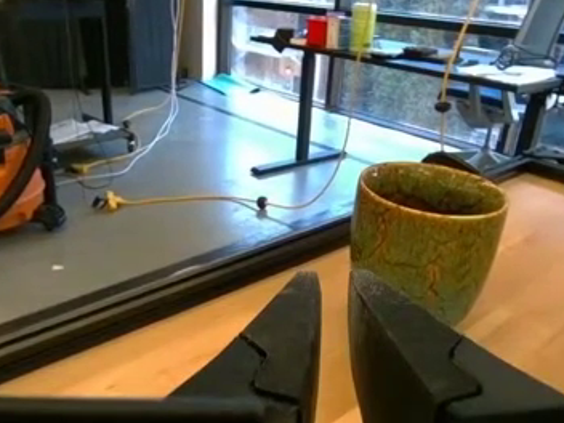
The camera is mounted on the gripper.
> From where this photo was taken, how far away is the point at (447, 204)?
388 mm
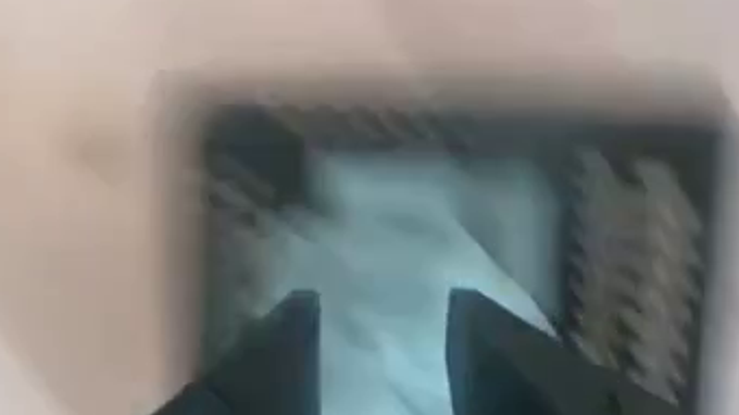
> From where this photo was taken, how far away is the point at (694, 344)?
161 mm
